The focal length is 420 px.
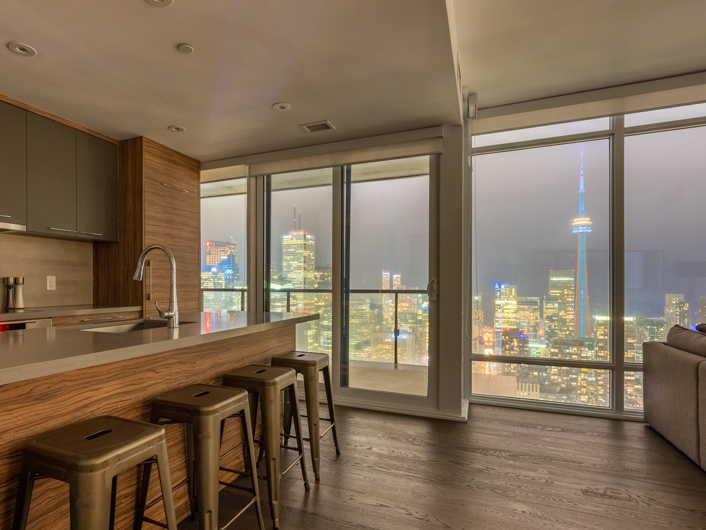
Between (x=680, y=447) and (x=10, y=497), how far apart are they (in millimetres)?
3729

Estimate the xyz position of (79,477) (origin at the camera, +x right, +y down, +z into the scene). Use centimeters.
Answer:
(-68, 53, 91)

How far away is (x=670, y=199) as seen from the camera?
3973 millimetres

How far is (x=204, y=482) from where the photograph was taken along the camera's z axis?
1.34 metres

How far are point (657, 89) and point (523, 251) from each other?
1.56 m

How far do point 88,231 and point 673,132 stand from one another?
16.8 ft

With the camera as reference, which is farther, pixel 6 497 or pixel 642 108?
pixel 642 108

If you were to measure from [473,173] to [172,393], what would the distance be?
3614 millimetres

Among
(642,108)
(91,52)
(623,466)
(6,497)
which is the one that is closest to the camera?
(6,497)

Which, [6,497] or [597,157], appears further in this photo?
[597,157]

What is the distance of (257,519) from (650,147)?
4.25 meters

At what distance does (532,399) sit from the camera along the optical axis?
13.4 feet

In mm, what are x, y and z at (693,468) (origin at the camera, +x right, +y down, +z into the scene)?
(2044, 1256, 2791)

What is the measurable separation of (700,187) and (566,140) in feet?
3.56

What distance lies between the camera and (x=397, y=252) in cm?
406

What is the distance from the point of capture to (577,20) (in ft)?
9.60

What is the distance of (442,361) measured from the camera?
148 inches

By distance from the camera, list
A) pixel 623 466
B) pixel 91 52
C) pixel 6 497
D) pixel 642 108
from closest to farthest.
pixel 6 497, pixel 91 52, pixel 623 466, pixel 642 108

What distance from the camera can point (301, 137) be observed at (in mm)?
3986

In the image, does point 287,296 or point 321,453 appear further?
point 287,296

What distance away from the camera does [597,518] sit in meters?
2.11

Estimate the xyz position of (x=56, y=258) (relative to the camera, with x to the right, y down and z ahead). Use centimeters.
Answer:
(-274, -6, 349)

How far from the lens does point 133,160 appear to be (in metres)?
3.77
